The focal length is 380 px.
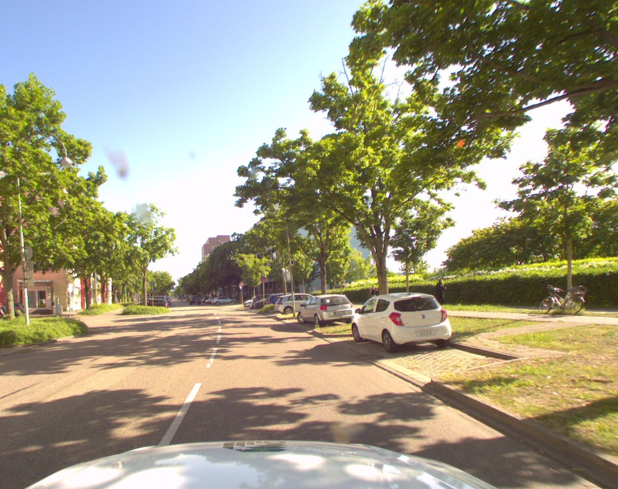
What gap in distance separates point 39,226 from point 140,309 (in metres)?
19.1

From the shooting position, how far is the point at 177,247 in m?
37.6

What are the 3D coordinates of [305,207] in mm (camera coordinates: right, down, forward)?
(-263, -1307, 14540)

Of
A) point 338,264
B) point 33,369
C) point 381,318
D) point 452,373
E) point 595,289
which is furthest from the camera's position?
point 338,264

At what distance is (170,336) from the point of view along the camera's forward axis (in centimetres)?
1461

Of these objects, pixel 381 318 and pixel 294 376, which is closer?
pixel 294 376

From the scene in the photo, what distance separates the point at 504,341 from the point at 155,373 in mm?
8371

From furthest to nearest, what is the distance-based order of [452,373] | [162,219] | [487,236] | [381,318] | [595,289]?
[487,236] > [162,219] > [595,289] > [381,318] > [452,373]

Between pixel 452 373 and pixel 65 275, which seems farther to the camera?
pixel 65 275

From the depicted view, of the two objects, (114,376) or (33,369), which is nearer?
(114,376)

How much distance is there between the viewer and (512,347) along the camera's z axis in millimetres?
9180

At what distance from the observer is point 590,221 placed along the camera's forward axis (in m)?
14.3

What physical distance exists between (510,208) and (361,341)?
7498 mm

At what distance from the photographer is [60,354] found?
1027 centimetres

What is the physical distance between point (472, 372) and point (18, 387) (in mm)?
8252

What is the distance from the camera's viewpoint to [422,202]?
17.9 metres

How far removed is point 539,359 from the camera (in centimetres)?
790

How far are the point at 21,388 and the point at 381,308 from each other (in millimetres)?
8738

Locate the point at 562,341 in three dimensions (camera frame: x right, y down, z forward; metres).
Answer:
(5.67, 2.24, 9.56)

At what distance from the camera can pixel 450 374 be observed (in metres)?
6.65

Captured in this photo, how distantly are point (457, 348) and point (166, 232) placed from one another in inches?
1320

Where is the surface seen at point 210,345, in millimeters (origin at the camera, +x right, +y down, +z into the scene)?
(-3170, 3148, 11571)

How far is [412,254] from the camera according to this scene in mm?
23779
